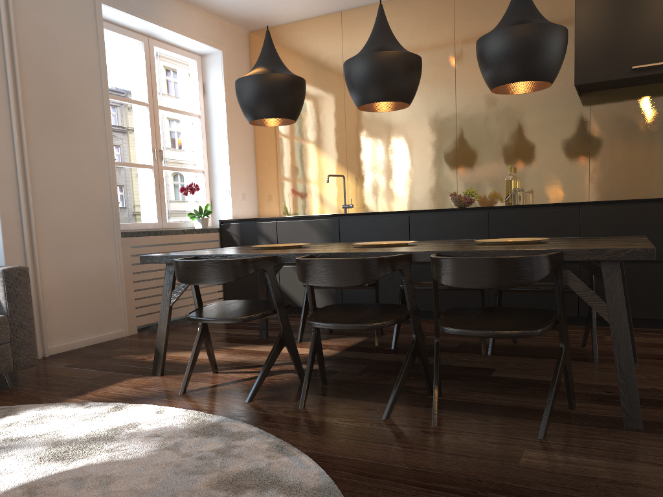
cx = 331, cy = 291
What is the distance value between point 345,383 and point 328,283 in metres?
0.75

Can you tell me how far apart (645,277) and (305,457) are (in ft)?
9.85

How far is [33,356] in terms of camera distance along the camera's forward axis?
3.16m

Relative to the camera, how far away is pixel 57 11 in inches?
154

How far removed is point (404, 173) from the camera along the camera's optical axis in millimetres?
5290

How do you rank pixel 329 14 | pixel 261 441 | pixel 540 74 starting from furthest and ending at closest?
1. pixel 329 14
2. pixel 540 74
3. pixel 261 441

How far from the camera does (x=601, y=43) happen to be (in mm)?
4036

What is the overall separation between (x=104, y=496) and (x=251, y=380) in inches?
52.5

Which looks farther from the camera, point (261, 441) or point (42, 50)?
point (42, 50)

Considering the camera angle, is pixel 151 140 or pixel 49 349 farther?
pixel 151 140

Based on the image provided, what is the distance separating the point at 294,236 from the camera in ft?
16.7

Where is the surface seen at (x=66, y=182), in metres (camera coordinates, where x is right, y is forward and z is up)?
(-1.85, 3.98, 0.76)

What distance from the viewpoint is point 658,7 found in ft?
12.7

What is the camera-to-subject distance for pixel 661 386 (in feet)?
8.67

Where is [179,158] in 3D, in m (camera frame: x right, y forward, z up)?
(-13.01, 49.08, 11.38)

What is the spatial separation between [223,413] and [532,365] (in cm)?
167

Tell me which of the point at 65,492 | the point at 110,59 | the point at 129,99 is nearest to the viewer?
the point at 65,492

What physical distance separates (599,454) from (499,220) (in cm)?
261

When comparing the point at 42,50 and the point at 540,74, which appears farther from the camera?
the point at 42,50

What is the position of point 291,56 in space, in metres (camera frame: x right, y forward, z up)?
(-0.39, 5.67, 2.33)

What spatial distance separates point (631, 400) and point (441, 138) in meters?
3.45

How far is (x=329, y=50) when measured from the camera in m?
5.48

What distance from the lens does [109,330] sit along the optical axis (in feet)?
14.2
